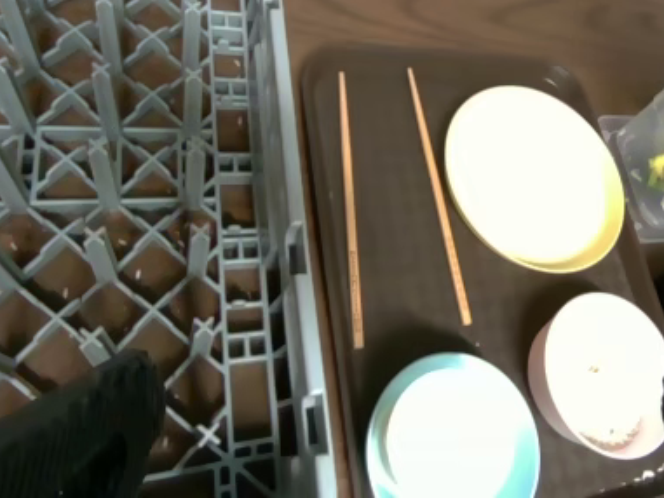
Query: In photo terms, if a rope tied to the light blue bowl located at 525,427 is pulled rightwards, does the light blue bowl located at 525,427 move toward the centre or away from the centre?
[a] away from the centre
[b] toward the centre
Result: [a]
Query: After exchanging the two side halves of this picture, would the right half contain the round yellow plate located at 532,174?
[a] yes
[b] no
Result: [b]
